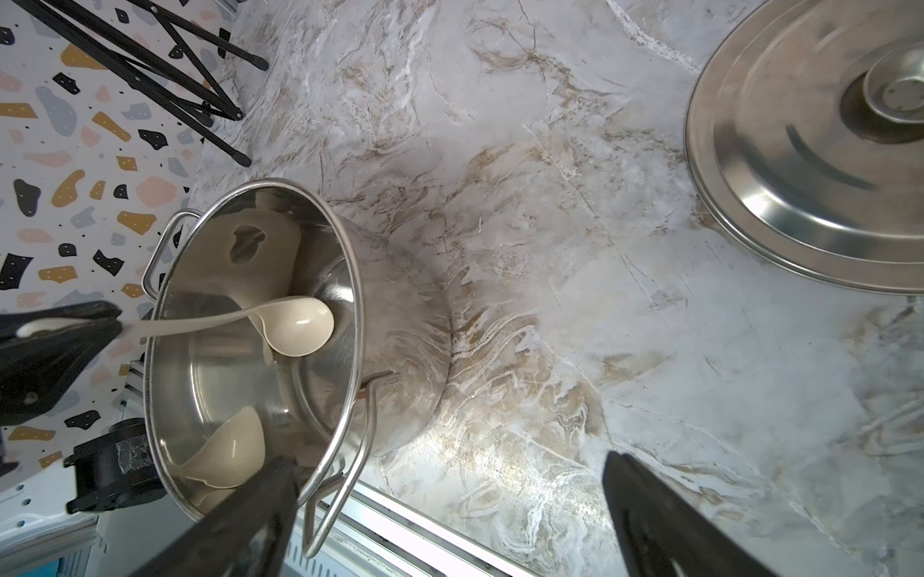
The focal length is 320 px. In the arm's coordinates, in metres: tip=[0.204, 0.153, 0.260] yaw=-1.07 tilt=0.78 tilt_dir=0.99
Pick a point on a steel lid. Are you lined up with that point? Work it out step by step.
Steel lid: pixel (806, 163)
Spot straight below the gripper: (563, 393)
Offset right in the image ≈ 0.195 m
Offset up in the image ≈ 0.174 m
Image right, in the arm's axes = (cos(yaw), sin(yaw)) = (cos(-1.07), sin(-1.07)) = (0.480, -0.877)
Image up, in the arm's axes = (-sin(yaw), cos(yaw)) = (0.877, 0.480)
Move = offset right × image right + offset up × image up = 0.195 × (0.480, -0.877) + 0.174 × (0.877, 0.480) = (0.246, -0.087) m
New position = tip + move = (0.204, 0.153) + (0.246, -0.087) = (0.450, 0.066) m
Length of the move = √(0.246² + (-0.087)²) = 0.261 m
Lined up (within 0.02 m)? 0.261 ≥ 0.02, so no
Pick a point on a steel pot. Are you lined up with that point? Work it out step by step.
Steel pot: pixel (197, 371)
Spot straight below the gripper: (563, 393)
Offset right in the image ≈ -0.374 m
Offset up in the image ≈ 0.013 m
Image right, in the arm's axes = (cos(yaw), sin(yaw)) = (cos(-1.07), sin(-1.07)) = (0.480, -0.877)
Image up, in the arm's axes = (-sin(yaw), cos(yaw)) = (0.877, 0.480)
Move = offset right × image right + offset up × image up = -0.374 × (0.480, -0.877) + 0.013 × (0.877, 0.480) = (-0.168, 0.334) m
New position = tip + move = (0.204, 0.153) + (-0.168, 0.334) = (0.036, 0.487) m
Length of the move = √((-0.168)² + 0.334²) = 0.374 m
Lined up (within 0.02 m)? 0.374 ≥ 0.02, so no
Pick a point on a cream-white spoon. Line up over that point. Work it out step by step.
Cream-white spoon: pixel (296, 319)
Spot straight below the gripper: (563, 393)
Offset right in the image ≈ -0.315 m
Offset up in the image ≈ 0.073 m
Image right, in the arm's axes = (cos(yaw), sin(yaw)) = (cos(-1.07), sin(-1.07)) = (0.480, -0.877)
Image up, in the arm's axes = (-sin(yaw), cos(yaw)) = (0.877, 0.480)
Move = offset right × image right + offset up × image up = -0.315 × (0.480, -0.877) + 0.073 × (0.877, 0.480) = (-0.087, 0.311) m
New position = tip + move = (0.204, 0.153) + (-0.087, 0.311) = (0.117, 0.464) m
Length of the move = √((-0.087)² + 0.311²) = 0.323 m
Lined up before the move (within 0.02 m)? 0.323 ≥ 0.02, so no
